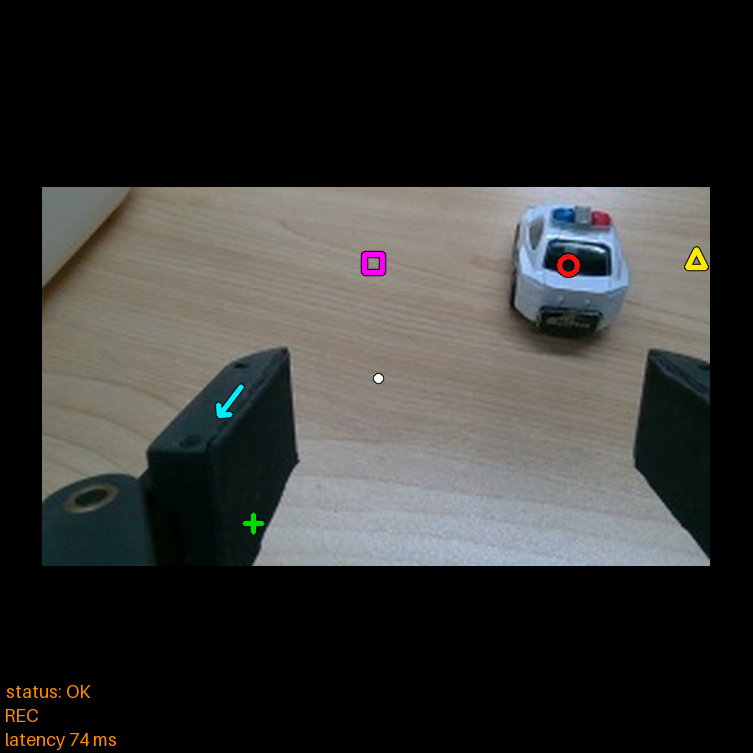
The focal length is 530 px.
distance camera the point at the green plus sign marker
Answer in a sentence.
Seen from the camera, the point at the green plus sign marker lies at a depth of 82 mm.
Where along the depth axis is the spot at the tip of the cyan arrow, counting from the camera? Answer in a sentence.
The scene depth at the spot at the tip of the cyan arrow is 78 mm.
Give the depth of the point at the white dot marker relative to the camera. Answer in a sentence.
Relative to the camera, the point at the white dot marker sits at a depth of 194 mm.
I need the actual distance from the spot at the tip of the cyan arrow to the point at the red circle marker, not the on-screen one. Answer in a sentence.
The straight-line distance between the spot at the tip of the cyan arrow and the point at the red circle marker is 145 mm.
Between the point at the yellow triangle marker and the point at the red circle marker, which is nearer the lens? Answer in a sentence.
In this photo, of the point at the red circle marker and the point at the yellow triangle marker, the one closer to the camera is the point at the red circle marker.
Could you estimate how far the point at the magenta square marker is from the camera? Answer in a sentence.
The point at the magenta square marker has a depth from the camera of 227 mm.
